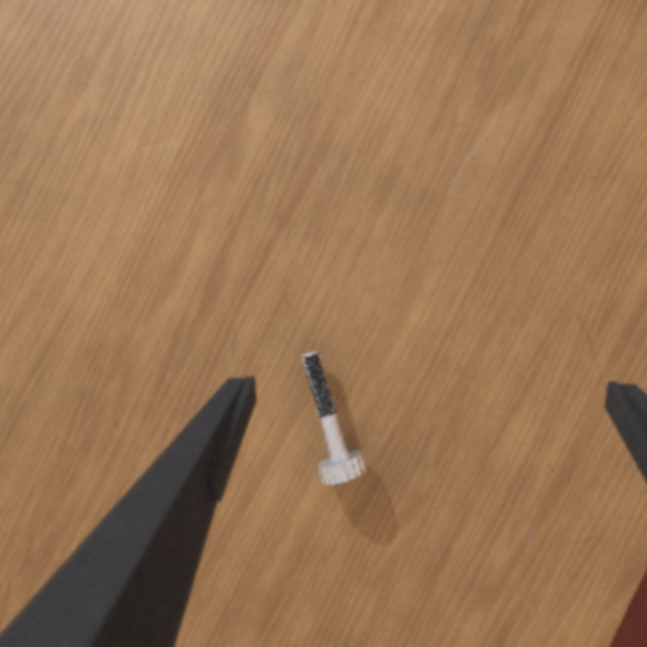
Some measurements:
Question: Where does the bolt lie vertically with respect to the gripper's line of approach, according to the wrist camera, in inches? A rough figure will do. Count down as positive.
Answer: 3

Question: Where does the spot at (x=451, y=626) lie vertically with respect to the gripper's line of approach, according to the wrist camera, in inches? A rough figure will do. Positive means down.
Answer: 6

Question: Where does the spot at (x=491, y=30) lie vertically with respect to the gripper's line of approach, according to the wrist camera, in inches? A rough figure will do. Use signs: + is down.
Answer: -3

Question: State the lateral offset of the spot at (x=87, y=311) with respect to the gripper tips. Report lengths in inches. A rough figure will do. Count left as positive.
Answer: 5

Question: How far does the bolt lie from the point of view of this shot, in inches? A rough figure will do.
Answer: 11

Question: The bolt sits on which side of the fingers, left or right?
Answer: left

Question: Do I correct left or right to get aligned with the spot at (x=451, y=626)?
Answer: right

